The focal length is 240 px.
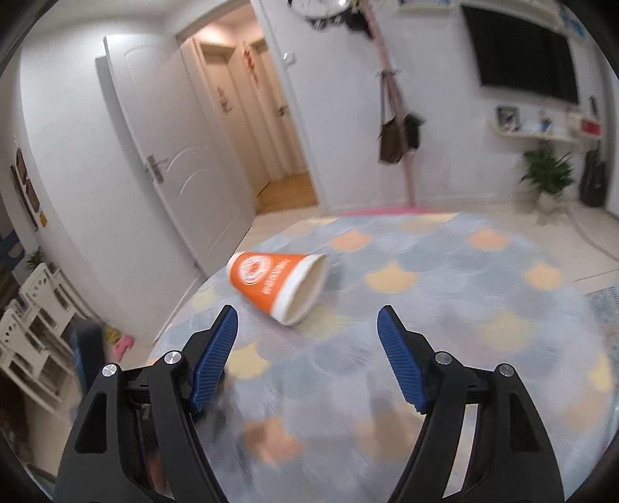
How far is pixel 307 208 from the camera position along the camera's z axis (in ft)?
7.38

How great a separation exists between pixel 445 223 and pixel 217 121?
2235 mm

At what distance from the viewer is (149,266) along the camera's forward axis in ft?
4.10

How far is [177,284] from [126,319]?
46.6cm

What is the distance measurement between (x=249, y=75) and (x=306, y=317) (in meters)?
3.28

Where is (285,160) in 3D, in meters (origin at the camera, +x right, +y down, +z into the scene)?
(-0.346, -1.283, 3.157)

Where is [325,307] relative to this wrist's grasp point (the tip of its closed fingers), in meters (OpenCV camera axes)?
(0.015, 0.026, 0.133)

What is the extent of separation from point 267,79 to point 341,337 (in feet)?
11.23

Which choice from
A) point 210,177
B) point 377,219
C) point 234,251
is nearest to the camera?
point 377,219

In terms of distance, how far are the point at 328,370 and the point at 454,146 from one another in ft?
5.54

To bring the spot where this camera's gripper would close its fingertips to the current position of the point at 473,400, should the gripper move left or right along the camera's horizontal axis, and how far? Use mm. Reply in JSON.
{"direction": "right", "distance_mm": 57}

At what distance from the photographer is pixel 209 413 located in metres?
0.19

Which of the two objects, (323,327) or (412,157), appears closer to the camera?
(323,327)

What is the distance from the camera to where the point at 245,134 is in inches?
109.15

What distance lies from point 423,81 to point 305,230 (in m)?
1.45

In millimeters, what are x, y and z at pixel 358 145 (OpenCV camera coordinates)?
(330, -732, 1503)

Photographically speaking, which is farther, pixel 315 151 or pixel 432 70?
pixel 315 151

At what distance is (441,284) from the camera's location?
23.0 centimetres

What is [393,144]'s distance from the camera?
1.18m

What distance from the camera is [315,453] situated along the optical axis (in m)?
0.14

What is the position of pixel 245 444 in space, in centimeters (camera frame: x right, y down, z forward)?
(-5.9, 17.4, 15.7)

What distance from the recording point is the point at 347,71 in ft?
3.89

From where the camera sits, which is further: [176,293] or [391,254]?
[176,293]

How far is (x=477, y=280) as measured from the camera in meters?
0.21

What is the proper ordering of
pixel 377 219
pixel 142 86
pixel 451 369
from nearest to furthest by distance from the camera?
1. pixel 451 369
2. pixel 377 219
3. pixel 142 86

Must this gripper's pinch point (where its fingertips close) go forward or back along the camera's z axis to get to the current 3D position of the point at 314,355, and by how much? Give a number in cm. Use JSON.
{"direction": "forward", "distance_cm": 8.9}

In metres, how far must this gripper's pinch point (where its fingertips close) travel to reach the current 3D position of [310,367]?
0.11
